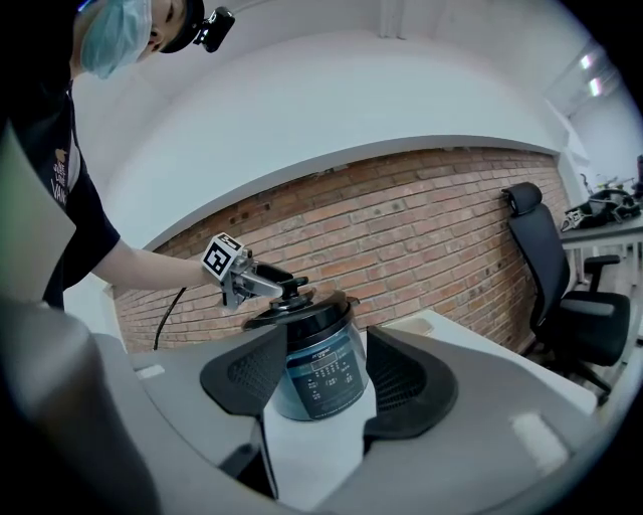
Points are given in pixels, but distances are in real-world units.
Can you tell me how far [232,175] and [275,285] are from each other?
0.528 m

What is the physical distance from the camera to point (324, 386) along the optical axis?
19.4 centimetres

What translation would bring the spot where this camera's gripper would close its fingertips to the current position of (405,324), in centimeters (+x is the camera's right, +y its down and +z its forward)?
(27.7, 17.9, 33.7)

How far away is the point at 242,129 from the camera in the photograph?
0.540 metres

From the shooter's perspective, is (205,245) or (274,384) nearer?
(274,384)

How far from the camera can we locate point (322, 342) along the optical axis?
21.4 cm

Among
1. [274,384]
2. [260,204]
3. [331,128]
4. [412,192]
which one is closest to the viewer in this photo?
[274,384]

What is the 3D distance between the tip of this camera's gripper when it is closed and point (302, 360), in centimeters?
13.8

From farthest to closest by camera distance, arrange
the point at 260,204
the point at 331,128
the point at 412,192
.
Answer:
the point at 260,204 > the point at 412,192 > the point at 331,128

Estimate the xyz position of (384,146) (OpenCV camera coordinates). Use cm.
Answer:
(23.7, -42.6, 50.1)

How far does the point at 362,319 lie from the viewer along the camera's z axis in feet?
1.866

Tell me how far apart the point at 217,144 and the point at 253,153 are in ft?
0.858

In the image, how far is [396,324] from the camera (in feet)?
1.616

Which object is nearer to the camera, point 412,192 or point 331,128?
point 331,128

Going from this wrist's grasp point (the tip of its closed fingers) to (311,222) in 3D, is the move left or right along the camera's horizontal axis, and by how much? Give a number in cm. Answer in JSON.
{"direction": "left", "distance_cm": 4.3}

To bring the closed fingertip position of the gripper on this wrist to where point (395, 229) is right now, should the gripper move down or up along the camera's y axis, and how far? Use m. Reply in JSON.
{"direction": "up", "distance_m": 0.153}

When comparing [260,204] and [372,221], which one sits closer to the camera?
[372,221]

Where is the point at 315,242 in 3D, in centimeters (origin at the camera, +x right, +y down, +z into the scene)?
(-3.2, -4.7, 61.2)

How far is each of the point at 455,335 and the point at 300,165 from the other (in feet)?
2.445

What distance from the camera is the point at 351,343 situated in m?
0.235

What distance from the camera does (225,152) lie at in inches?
21.25

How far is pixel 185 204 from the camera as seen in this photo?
55.0cm

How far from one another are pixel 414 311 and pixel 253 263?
0.613 m

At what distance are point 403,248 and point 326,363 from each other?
52.0 cm

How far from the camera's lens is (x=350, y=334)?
24.3 centimetres

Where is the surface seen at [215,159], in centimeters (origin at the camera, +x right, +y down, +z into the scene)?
(-49.9, -43.8, 54.4)

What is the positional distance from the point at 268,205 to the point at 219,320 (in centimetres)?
61.5
